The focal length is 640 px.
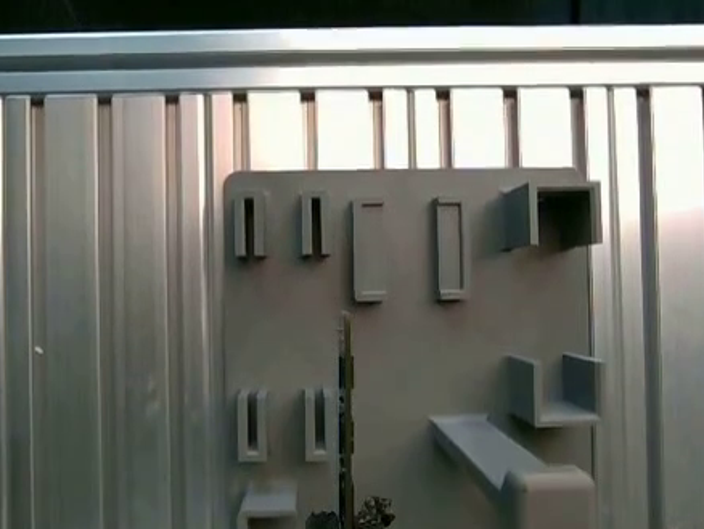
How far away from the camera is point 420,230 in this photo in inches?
14.43

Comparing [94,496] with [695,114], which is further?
[695,114]

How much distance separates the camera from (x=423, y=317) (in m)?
0.365

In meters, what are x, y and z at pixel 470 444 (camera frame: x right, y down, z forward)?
(0.057, 0.087, 0.312)

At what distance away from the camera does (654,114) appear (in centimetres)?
38.8

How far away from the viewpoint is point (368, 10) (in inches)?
46.76

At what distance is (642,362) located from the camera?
38.1 cm

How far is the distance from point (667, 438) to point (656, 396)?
0.025 metres

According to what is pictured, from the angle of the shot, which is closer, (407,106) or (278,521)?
(278,521)

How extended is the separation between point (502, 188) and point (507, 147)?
27mm

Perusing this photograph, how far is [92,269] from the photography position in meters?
0.355

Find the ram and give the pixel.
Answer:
(347, 418)

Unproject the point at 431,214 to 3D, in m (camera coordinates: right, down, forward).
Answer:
(0.045, -0.028, 0.367)

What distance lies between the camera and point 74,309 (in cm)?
35.4

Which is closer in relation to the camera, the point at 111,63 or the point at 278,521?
the point at 278,521

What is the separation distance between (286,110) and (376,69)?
0.058 m

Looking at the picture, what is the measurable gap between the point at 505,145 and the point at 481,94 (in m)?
0.033

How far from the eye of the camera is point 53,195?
35.5 centimetres
